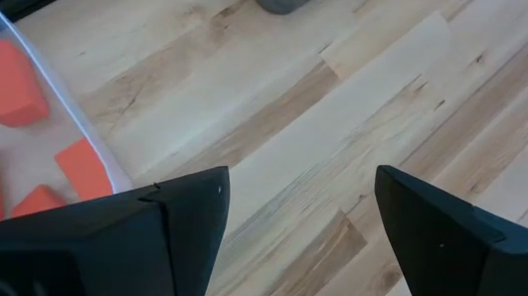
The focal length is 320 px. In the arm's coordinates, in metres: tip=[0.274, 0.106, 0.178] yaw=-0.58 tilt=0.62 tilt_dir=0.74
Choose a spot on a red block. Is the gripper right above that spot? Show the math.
Red block: pixel (16, 106)
Going straight down, the gripper lands at: (250, 198)
Error right in the image ≈ -0.184 m
Error up in the image ≈ 0.065 m
Image right, in the arm's axes = (cos(yaw), sin(yaw)) = (cos(-0.58), sin(-0.58)) = (0.836, -0.548)
Image up, in the arm's axes = (-sin(yaw), cos(yaw)) = (0.548, 0.836)
Move = error right × image right + error up × image up = -0.184 × (0.836, -0.548) + 0.065 × (0.548, 0.836) = (-0.118, 0.155) m
New position = tip + move = (0.274, 0.106) + (-0.118, 0.155) = (0.156, 0.261) m
Distance to move = √((-0.118)² + 0.155²) = 0.195 m
Lined up (within 0.02 m)? 0.195 ≥ 0.02, so no
